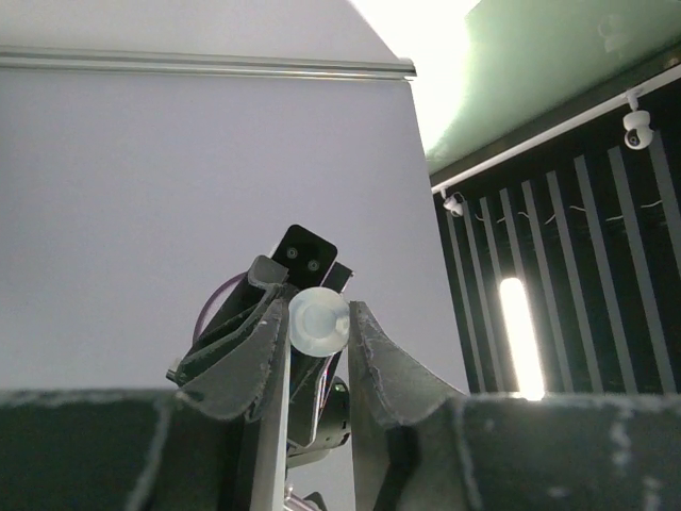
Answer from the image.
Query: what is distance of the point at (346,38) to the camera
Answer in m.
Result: About 0.907 meters
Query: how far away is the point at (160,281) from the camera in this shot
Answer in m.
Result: About 0.796 meters
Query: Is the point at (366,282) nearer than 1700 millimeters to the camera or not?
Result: Yes
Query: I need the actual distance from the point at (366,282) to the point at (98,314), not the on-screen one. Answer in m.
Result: About 0.506 meters
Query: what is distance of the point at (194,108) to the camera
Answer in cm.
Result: About 86.4 centimeters
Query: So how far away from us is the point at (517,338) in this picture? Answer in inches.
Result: About 88.0 inches
